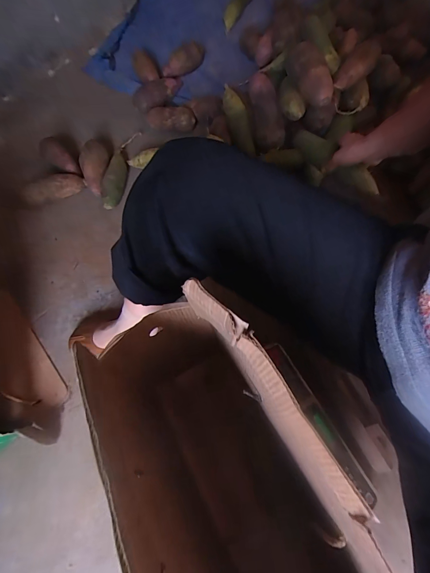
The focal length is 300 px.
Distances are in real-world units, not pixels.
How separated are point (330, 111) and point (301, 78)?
0.11 m

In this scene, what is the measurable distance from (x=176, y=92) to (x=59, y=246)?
62.6cm

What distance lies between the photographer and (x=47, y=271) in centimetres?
77.3

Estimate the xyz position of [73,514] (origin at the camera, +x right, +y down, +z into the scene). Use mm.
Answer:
(-272, 438, 572)

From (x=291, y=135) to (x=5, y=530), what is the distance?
1092 mm

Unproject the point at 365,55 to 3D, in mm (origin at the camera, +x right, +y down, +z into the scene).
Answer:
(378, -580, 748)

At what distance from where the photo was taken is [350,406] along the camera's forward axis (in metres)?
0.57

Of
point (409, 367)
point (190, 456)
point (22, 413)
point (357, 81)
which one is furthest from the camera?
point (357, 81)

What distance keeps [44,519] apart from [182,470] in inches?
12.72

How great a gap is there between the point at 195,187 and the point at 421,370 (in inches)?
10.45

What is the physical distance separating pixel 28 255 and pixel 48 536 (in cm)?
62.4

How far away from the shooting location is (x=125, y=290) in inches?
17.71

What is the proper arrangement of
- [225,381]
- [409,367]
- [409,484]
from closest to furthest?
1. [409,367]
2. [409,484]
3. [225,381]

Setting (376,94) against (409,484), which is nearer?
(409,484)

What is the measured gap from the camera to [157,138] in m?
0.92

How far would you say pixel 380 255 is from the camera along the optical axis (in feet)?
1.07

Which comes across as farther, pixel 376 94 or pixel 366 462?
pixel 376 94

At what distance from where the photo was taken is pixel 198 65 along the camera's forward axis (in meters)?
1.07

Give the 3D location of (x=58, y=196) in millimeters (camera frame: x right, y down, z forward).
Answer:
(-428, -247, 815)

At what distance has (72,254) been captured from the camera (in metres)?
0.78

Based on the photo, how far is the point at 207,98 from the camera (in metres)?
0.91

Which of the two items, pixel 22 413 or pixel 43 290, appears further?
pixel 43 290

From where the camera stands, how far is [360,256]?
1.077 ft
